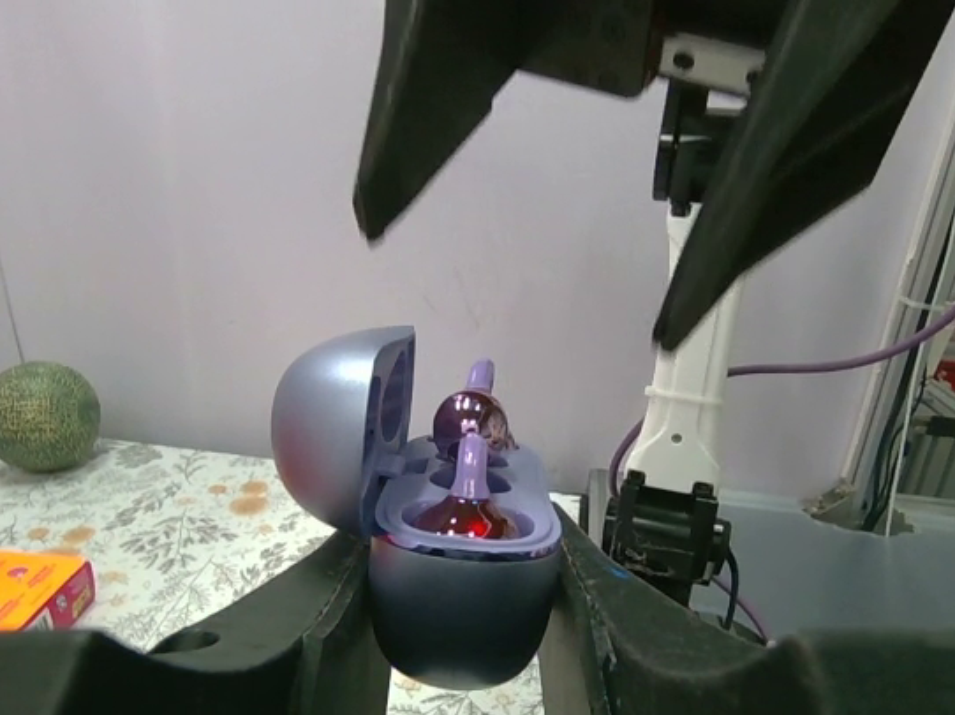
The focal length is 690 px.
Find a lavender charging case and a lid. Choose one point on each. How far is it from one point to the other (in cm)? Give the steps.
Lavender charging case: at (460, 603), depth ≈ 8.9 cm
Lid: at (342, 397), depth ≈ 8.8 cm
Difference across the image ≈ 3.0 cm
Depth difference = 8.9 - 8.8 = 0.1 cm
Distance = √(difference across the image² + depth difference²) = √(3.0² + 0.1²) = 3.0 cm
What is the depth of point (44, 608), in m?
0.503
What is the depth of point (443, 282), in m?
0.766
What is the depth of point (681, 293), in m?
0.133
